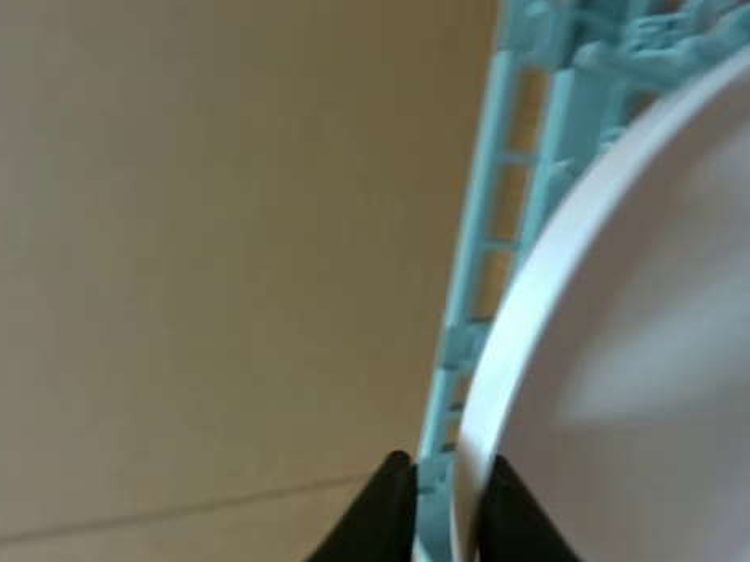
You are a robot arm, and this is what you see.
move to the dish rack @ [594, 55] in tool frame = 8.2 centimetres right; 6.2 centimetres up; 24.5 centimetres forward
